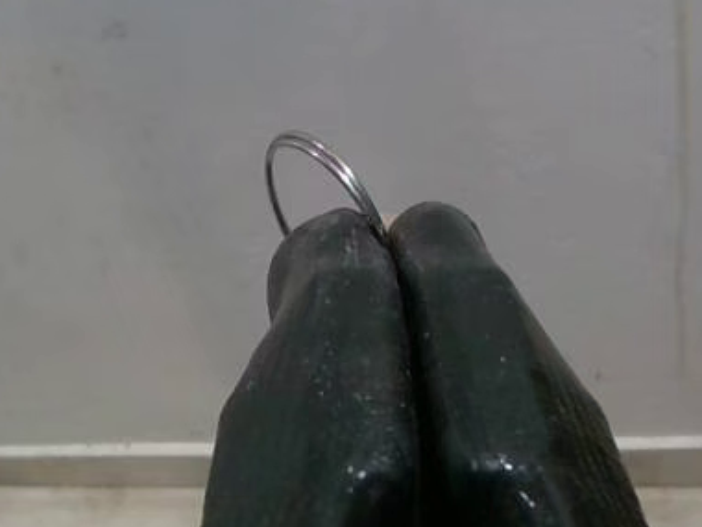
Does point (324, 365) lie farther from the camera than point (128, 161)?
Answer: no
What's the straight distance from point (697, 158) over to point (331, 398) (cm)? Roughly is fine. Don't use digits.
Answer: sixty-nine centimetres
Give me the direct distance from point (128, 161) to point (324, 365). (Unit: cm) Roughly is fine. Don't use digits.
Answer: seventy-three centimetres
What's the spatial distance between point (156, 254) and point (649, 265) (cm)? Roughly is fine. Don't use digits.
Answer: fifty-one centimetres
